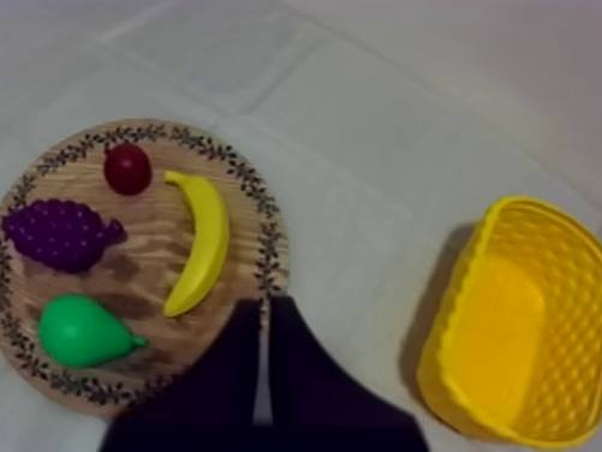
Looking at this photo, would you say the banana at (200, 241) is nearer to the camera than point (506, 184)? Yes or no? yes
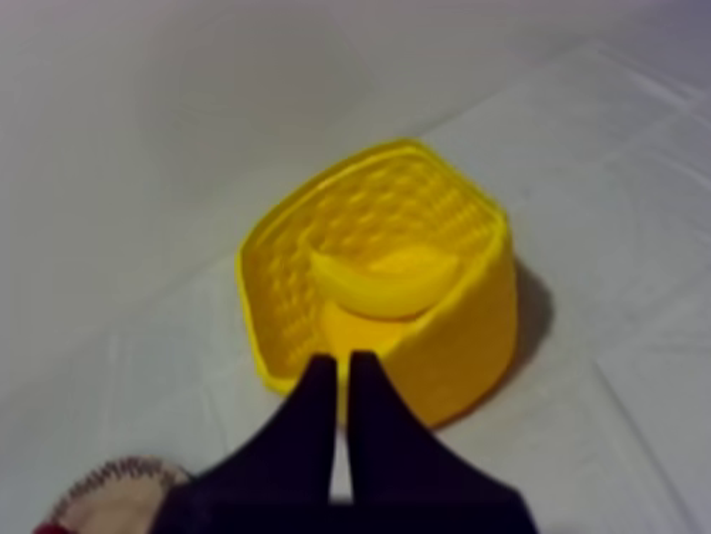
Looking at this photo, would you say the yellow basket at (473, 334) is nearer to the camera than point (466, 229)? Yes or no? yes
